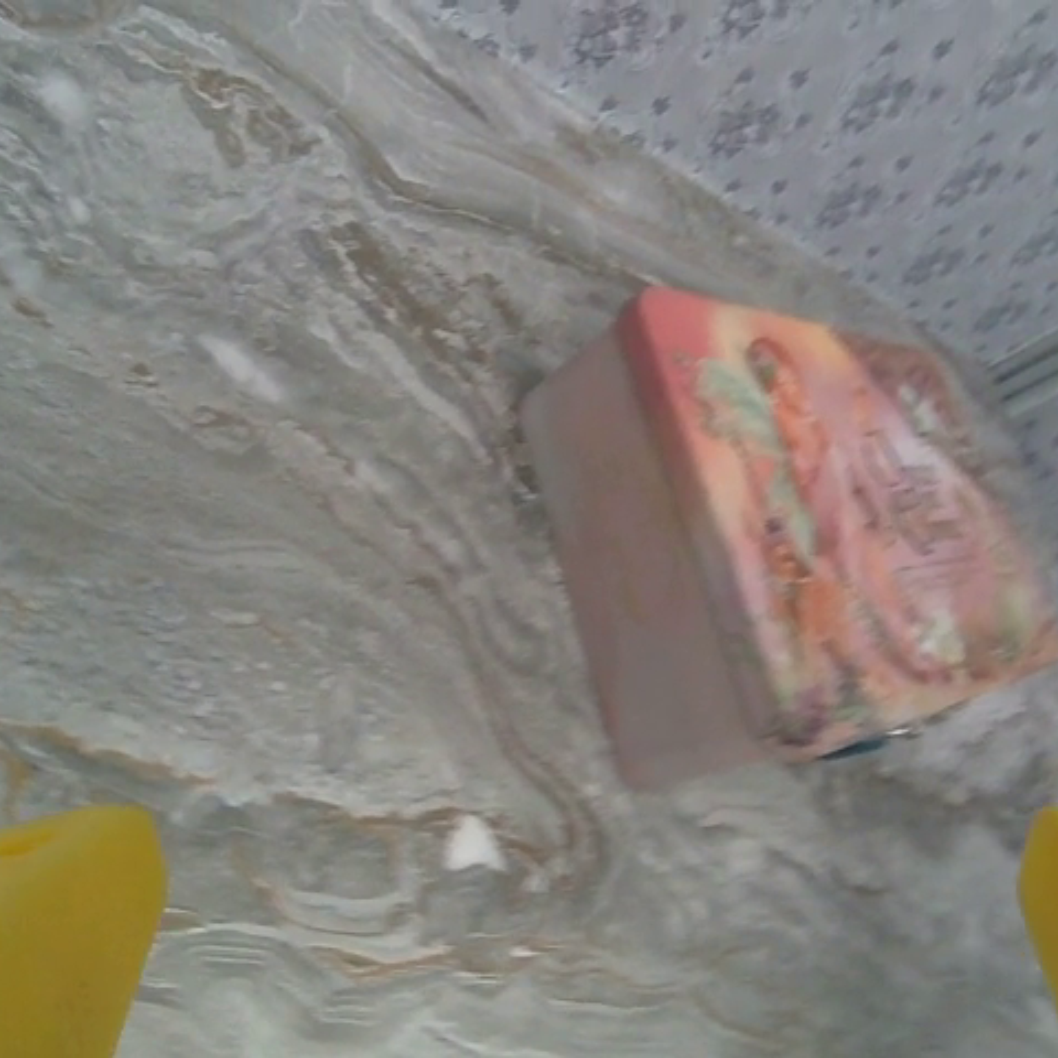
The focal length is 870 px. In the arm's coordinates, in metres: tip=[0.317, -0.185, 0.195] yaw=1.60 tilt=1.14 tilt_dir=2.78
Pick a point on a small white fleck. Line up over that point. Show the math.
Small white fleck: pixel (472, 843)
Where the gripper would land: (126, 966)
Offset right in the picture ≈ 0.097 m
Offset up in the picture ≈ 0.042 m
Picture right, in the arm's axes = (cos(yaw), sin(yaw)) = (cos(1.60), sin(1.60)) = (-0.029, 1.000)
Picture up, in the arm's axes = (-sin(yaw), cos(yaw)) = (-1.000, -0.029)
Move = offset right · picture right + offset up · picture up = 0.097 · (-0.029, 1.000) + 0.042 · (-1.000, -0.029) = (-0.045, 0.096) m
Target = tip + move = (0.317, -0.185) + (-0.045, 0.096) = (0.272, -0.089) m
Length of the move = √((-0.045)² + 0.096²) = 0.106 m
Lined up already (within 0.02 m)? 0.106 ≥ 0.02, so no
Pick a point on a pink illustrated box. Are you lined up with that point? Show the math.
Pink illustrated box: pixel (832, 530)
Where the gripper would land: (126, 966)
Offset right in the picture ≈ 0.195 m
Offset up in the picture ≈ 0.157 m
Picture right, in the arm's axes = (cos(yaw), sin(yaw)) = (cos(1.60), sin(1.60)) = (-0.029, 1.000)
Picture up, in the arm's axes = (-sin(yaw), cos(yaw)) = (-1.000, -0.029)
Move = offset right · picture right + offset up · picture up = 0.195 · (-0.029, 1.000) + 0.157 · (-1.000, -0.029) = (-0.163, 0.190) m
Target = tip + move = (0.317, -0.185) + (-0.163, 0.190) = (0.154, 0.005) m
Length of the move = √((-0.163)² + 0.190²) = 0.250 m
Lined up (within 0.02 m)? 0.250 ≥ 0.02, so no
